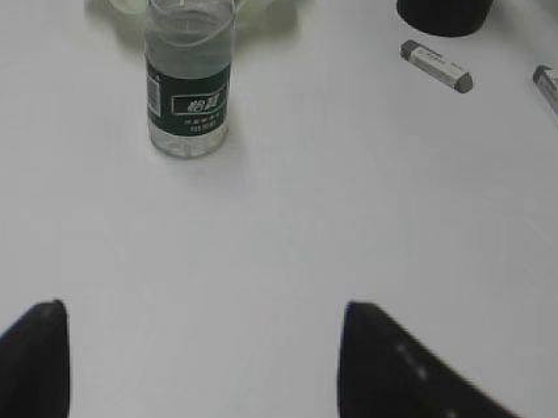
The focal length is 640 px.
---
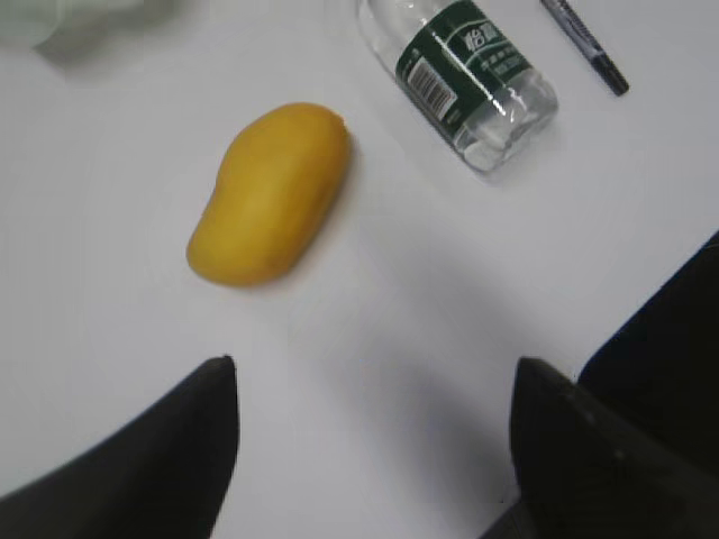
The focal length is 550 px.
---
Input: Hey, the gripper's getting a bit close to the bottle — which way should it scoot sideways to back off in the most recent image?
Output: left
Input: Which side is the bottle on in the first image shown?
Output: left
